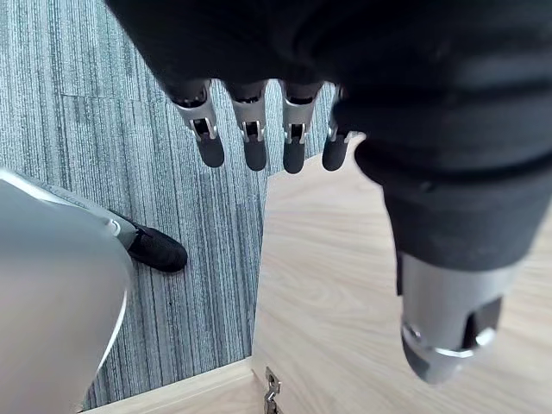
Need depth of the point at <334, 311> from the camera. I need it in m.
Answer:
0.329 meters
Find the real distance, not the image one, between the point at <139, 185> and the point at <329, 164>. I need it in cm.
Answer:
47.9 centimeters
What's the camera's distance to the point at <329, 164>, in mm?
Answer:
160 millimeters
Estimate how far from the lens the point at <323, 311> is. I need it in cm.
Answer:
35.0 centimeters
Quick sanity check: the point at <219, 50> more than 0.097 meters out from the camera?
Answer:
no
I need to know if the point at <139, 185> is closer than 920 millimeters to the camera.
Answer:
yes
